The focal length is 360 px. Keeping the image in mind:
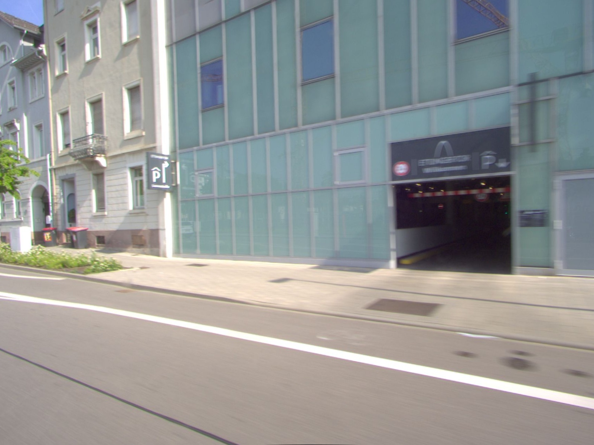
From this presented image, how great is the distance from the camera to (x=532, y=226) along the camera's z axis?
8.87 metres

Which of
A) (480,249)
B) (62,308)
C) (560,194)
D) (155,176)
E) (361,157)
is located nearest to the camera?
(62,308)

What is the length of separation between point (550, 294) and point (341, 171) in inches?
262

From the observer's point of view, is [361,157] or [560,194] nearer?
[560,194]

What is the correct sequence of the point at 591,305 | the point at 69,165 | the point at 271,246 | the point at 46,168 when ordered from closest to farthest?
the point at 591,305
the point at 271,246
the point at 69,165
the point at 46,168

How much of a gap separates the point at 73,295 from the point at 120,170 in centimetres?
1099

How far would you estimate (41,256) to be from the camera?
14742 mm

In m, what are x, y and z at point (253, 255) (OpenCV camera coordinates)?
(-1.65, 1.23, 14.04)

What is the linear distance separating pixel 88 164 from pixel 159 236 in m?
6.72

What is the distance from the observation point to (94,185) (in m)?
20.1

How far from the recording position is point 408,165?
10.6 m

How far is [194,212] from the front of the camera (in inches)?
626

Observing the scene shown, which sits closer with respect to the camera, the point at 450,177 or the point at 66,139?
the point at 450,177

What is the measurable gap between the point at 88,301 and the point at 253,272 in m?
4.60

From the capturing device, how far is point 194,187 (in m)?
15.9

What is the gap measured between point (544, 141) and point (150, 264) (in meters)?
13.7

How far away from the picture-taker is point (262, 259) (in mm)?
13722

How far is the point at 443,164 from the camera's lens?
10061mm

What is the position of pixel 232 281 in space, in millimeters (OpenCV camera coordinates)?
(-1770, 1564, 10065)

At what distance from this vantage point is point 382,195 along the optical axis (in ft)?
36.3

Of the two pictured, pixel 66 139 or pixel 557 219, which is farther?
pixel 66 139

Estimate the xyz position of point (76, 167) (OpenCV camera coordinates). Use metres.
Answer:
(-12.49, -3.01, 21.16)

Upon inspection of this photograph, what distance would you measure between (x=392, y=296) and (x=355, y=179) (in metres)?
4.84
